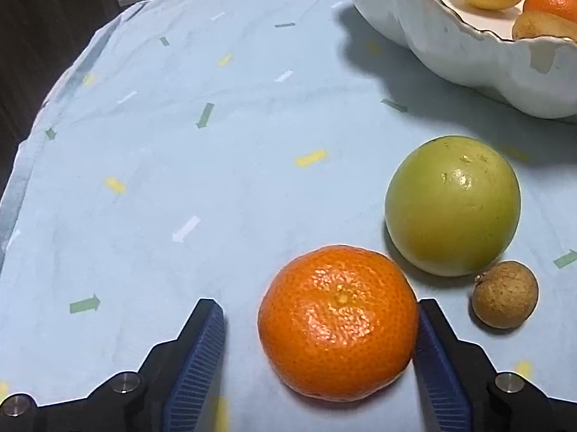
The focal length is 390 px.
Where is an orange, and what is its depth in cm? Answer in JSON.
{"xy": [338, 323], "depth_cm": 9.3}
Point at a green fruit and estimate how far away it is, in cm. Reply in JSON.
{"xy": [452, 205], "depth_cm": 11.2}
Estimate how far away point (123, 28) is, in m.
0.28
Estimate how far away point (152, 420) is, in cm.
6.7
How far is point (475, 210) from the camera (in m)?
0.11
